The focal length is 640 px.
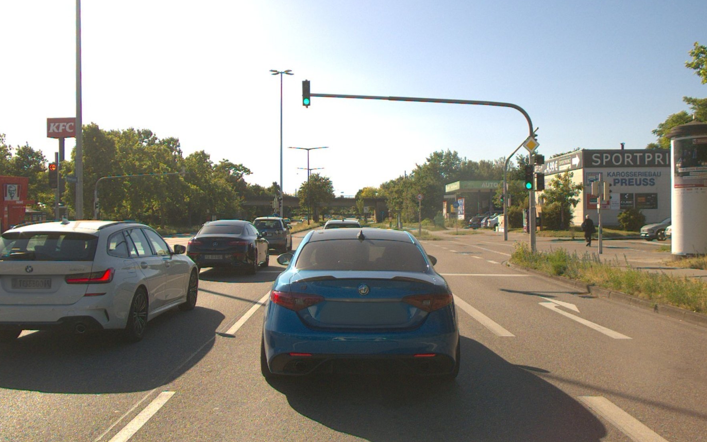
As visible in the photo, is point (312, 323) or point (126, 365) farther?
point (126, 365)

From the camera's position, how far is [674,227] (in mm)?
20542

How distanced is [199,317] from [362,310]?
5.42m

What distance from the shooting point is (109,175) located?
68.0m

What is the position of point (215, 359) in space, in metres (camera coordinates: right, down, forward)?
(-1.50, 1.44, 7.07)

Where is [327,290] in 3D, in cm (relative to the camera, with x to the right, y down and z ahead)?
(-21, 54, 528)

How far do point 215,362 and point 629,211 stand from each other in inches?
1908

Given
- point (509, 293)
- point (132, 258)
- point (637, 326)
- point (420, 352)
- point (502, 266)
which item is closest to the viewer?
point (420, 352)

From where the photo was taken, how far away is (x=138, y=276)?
802 cm

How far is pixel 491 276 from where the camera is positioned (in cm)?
1796

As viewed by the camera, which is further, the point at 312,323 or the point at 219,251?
the point at 219,251

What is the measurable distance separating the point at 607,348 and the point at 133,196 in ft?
253

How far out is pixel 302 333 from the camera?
208 inches

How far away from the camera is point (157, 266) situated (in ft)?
28.8

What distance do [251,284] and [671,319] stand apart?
8.89 metres

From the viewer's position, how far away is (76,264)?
6.95 metres

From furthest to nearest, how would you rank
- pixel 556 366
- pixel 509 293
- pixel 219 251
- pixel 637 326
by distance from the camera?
pixel 219 251 → pixel 509 293 → pixel 637 326 → pixel 556 366

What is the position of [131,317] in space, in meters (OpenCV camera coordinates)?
(-2.63, 1.09, 7.70)

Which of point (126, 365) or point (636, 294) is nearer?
point (126, 365)

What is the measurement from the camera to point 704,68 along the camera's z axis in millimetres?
22910

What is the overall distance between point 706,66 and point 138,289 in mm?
21824

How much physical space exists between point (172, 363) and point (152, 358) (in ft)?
1.15

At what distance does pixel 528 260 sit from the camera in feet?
67.2
